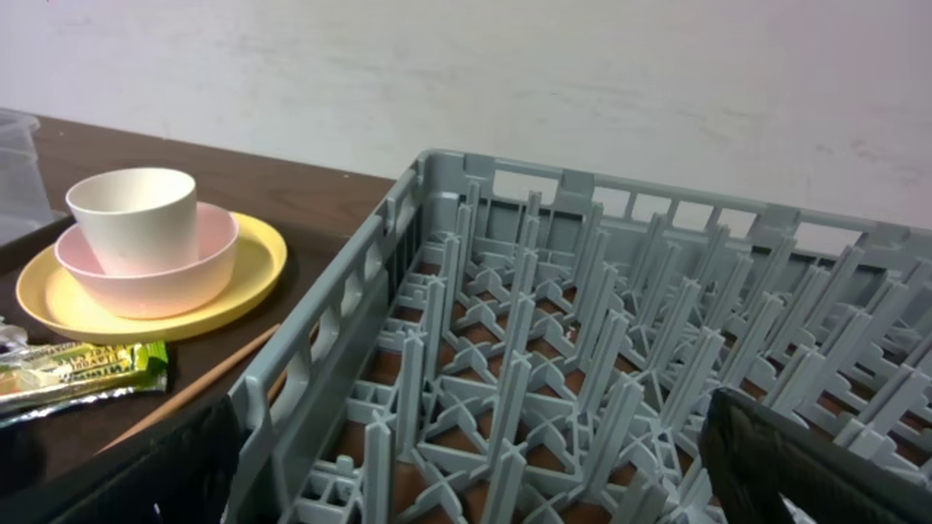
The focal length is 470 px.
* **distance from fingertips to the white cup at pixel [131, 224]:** 301 millimeters
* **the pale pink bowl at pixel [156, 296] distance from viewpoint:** 326 millimeters
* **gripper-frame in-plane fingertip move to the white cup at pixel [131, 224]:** Left: 213 millimeters and down: 33 millimeters
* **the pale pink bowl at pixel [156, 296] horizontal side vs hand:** Left
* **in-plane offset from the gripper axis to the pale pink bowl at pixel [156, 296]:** Left: 213 millimeters and down: 87 millimeters
